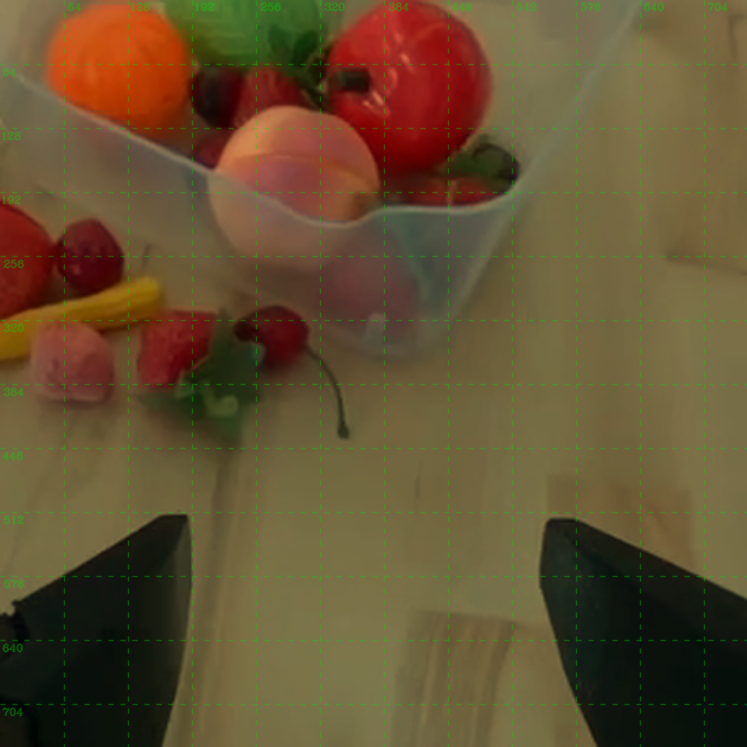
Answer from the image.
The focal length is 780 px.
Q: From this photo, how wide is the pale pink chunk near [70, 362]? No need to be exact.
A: Approximately 3 cm
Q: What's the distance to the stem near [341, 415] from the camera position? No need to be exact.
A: Approximately 25 cm
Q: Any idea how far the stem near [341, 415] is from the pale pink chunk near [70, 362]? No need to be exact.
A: Approximately 8 cm
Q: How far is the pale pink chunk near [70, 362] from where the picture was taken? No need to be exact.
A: Approximately 23 cm
